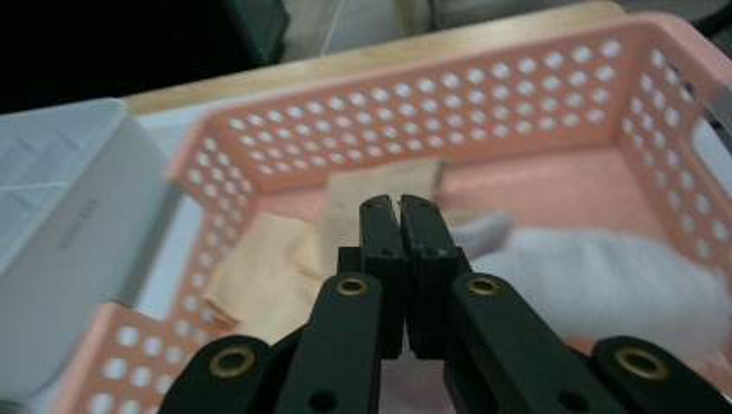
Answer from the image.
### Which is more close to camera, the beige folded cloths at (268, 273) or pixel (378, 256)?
pixel (378, 256)

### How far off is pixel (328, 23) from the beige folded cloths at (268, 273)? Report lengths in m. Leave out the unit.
2.04

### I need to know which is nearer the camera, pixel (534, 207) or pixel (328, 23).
pixel (534, 207)

